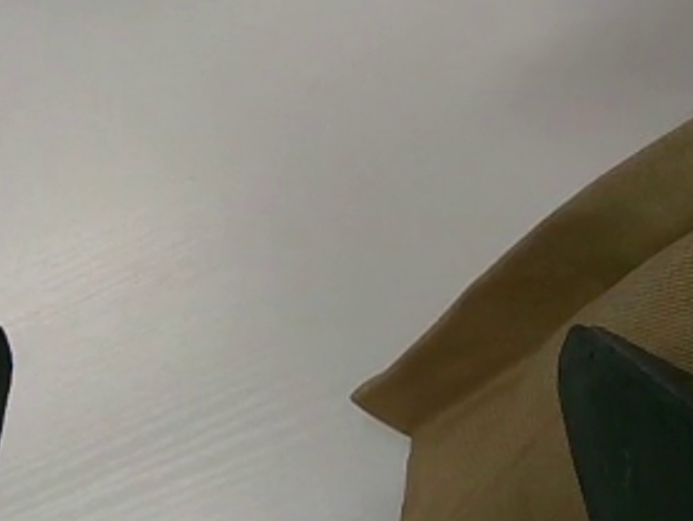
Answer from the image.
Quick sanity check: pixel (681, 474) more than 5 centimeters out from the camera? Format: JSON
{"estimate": true}
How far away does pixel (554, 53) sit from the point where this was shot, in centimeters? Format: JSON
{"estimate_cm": 43.6}
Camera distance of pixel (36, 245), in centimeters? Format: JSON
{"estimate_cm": 41.5}
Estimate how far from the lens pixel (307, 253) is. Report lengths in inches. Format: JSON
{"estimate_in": 16.2}
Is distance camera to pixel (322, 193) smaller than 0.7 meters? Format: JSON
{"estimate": true}
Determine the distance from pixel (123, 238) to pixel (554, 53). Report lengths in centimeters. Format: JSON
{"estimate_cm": 20.6}
